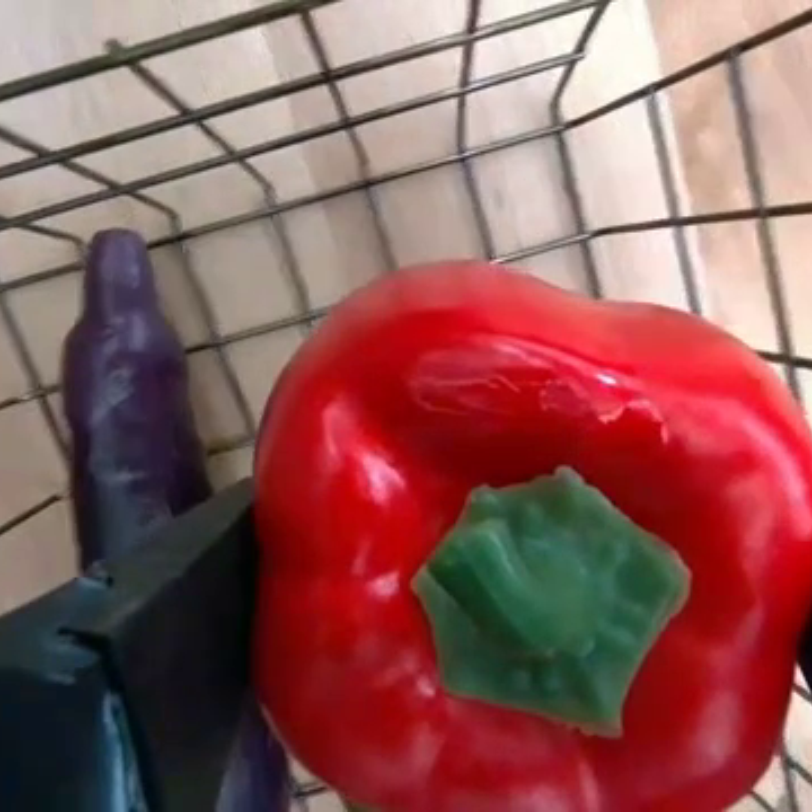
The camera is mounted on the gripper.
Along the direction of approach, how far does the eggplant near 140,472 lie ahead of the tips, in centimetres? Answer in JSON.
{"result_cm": 5.5}
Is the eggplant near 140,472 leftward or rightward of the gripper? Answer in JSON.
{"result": "left"}
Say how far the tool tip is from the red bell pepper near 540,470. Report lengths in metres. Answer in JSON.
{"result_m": 0.031}
